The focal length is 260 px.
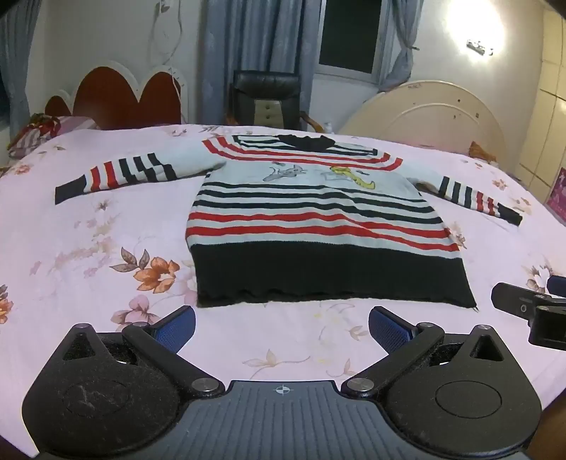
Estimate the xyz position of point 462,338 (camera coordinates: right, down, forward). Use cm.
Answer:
(7.1, 3.5, 8.3)

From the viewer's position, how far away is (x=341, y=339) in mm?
255

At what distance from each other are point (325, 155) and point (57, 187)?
25.25 inches

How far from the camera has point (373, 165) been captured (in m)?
0.62

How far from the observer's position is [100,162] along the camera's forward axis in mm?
504

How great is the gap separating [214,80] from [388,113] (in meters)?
1.28

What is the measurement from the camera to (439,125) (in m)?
1.77

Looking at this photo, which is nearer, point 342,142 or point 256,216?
point 256,216

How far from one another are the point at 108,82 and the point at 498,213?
2.29 metres

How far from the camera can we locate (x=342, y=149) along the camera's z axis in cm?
68.1

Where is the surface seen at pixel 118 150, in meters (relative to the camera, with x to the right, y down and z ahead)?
(-0.425, -0.257, 0.563)

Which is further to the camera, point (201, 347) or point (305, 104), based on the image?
point (305, 104)

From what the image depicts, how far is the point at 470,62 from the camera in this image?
1.39 metres

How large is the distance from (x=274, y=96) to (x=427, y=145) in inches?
53.05

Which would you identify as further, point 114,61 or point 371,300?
point 114,61

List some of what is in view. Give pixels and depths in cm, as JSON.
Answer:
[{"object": "red scalloped headboard", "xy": [120, 95], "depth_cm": 142.4}, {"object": "black chair", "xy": [265, 99], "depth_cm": 143.6}, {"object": "small striped sweater", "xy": [311, 212], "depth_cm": 42.1}, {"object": "cream round board", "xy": [428, 117], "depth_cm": 172.8}, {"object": "pink floral sheet", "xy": [105, 247], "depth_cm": 31.8}]

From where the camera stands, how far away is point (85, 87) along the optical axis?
1310mm

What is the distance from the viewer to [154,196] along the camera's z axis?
0.43m
